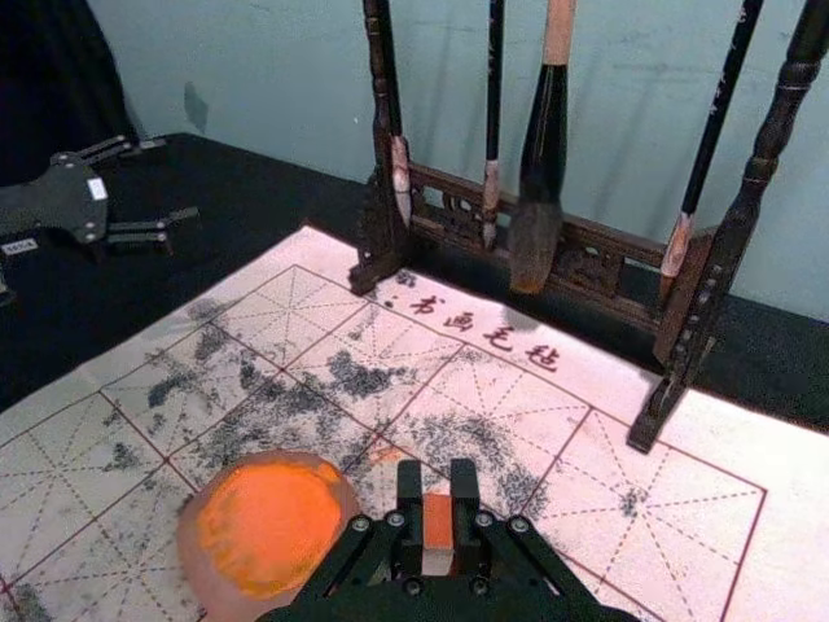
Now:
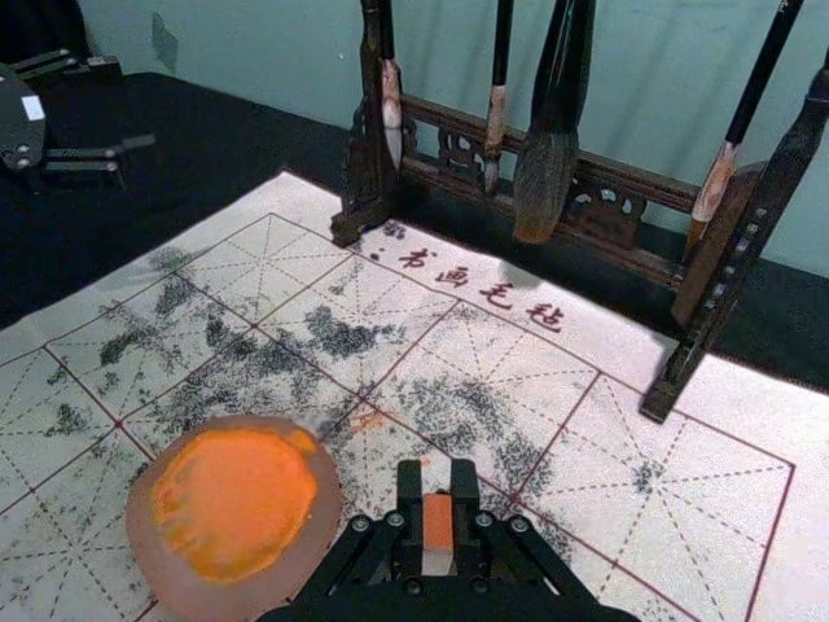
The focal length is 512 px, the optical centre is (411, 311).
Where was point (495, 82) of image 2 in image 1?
[488, 157]
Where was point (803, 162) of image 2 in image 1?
[747, 229]
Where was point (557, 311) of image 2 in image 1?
[553, 352]
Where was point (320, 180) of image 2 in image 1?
[338, 233]
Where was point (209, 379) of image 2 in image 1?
[243, 418]
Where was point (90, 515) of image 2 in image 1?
[144, 540]
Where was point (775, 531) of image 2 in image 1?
[747, 550]
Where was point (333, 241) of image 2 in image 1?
[351, 290]
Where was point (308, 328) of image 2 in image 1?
[330, 371]
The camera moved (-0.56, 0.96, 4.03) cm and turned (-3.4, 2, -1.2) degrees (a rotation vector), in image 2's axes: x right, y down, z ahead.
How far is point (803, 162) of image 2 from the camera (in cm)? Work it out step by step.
In image 1: (747, 229)
Lens distortion: small
Corrected for the turn = (747, 229) rotated by (3.4, -2, 1.2) degrees = (727, 207)
Shift in x = 727 - 803 = -76 px
Pixels from centre = 727 - 411 = 316 px
Depth = (focal length × move right - pixels from centre × move ahead) / shift = (512 × (-0.56) - 316 × 4.03) / (-76) = (-286.72 - 1273.48) / (-76) = -1560.2 / (-76) = 20.5 cm
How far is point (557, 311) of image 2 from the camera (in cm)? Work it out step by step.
In image 1: (553, 352)
Lens distortion: small
Corrected for the turn = (553, 352) rotated by (3.4, -2, 1.2) degrees = (533, 324)
Shift in x = 533 - 557 = -24 px
Pixels from centre = 533 - 411 = 122 px
Depth = (focal length × move right - pixels from centre × move ahead) / shift = (512 × (-0.56) - 122 × 4.03) / (-24) = (-286.72 - 491.66) / (-24) = -778.38 / (-24) = 32.4 cm
